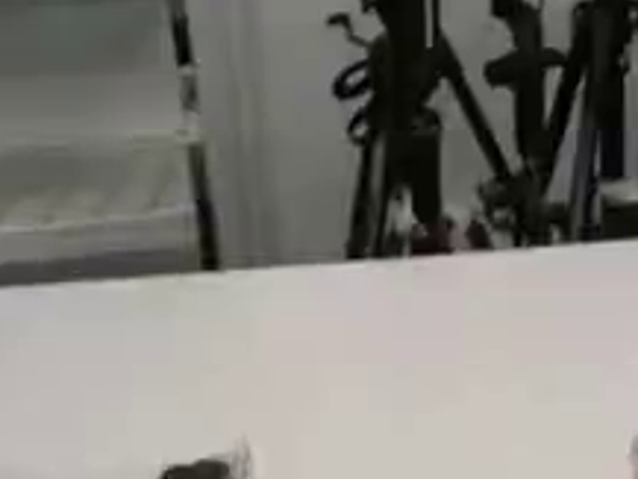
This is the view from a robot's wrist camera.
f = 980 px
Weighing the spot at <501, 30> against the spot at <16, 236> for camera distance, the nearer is the spot at <16, 236>.
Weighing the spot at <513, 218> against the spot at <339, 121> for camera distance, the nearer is the spot at <513, 218>.
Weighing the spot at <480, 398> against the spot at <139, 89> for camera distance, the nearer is the spot at <480, 398>.
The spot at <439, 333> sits two feet from the camera.
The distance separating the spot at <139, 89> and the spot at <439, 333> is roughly three feet.
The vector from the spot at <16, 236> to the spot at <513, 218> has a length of two feet.
